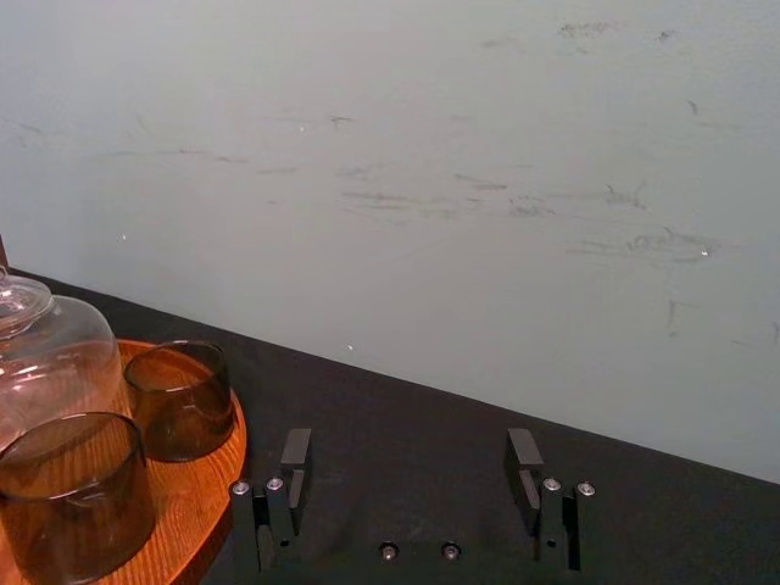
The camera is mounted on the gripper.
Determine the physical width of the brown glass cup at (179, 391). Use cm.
6.3 centimetres

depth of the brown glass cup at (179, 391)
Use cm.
30.2 centimetres

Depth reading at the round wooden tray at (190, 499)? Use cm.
29.1 centimetres

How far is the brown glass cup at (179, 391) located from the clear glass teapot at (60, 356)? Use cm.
9.0 centimetres

